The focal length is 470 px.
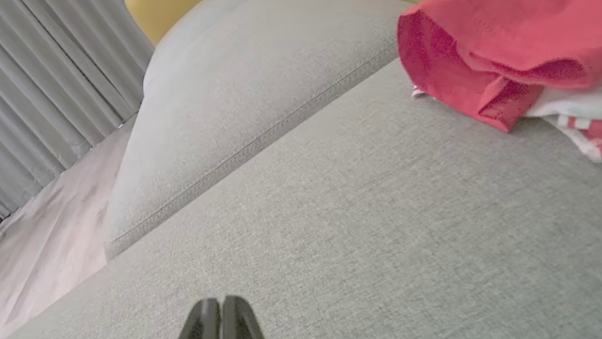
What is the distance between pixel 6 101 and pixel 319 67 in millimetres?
3499

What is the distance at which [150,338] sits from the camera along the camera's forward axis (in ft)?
0.853

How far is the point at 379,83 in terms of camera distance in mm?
409

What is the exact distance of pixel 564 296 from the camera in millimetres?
169

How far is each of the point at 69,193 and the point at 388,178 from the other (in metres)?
2.886

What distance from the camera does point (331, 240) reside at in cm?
25.0

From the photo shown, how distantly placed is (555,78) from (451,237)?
7.2 cm

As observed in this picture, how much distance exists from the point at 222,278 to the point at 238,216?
0.069m

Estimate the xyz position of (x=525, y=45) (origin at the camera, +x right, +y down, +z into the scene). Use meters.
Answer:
(0.095, -0.051, 0.235)

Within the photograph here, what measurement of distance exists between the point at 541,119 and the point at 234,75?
0.570 m

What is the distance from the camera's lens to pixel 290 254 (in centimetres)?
25.8

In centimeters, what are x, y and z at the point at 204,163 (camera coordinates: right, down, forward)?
(-12.4, -0.9, 61.4)

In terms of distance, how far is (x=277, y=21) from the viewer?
0.911m

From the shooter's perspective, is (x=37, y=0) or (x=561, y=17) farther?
(x=37, y=0)

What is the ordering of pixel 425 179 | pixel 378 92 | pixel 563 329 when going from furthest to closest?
1. pixel 378 92
2. pixel 425 179
3. pixel 563 329

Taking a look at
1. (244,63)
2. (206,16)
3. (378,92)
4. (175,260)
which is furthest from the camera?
(206,16)

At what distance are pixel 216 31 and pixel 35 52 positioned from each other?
2.621 metres

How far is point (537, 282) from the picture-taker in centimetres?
17.7

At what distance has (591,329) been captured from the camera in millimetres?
155

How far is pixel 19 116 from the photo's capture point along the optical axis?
3.374 metres

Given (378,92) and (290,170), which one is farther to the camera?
(378,92)

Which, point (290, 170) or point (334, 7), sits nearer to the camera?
point (290, 170)

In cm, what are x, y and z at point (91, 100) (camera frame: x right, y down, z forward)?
(-155.9, -52.9, 346.6)
